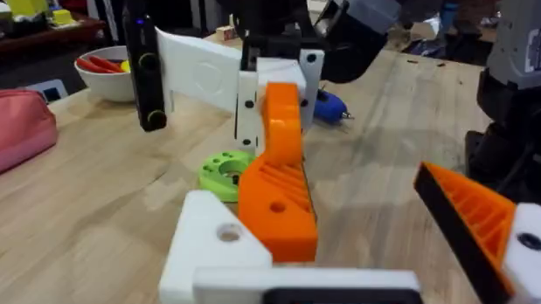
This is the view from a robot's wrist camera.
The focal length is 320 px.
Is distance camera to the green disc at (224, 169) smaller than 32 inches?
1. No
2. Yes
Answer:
2
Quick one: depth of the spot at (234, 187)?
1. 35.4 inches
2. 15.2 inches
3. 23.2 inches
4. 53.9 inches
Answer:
2
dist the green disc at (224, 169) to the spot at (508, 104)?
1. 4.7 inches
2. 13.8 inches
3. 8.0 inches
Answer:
2
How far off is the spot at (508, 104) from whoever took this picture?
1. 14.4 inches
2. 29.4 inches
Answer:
1
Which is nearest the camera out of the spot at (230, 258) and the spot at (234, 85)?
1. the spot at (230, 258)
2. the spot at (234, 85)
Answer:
1
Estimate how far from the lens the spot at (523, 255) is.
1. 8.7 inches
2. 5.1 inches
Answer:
2
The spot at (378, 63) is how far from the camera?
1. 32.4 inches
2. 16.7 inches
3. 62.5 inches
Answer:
1
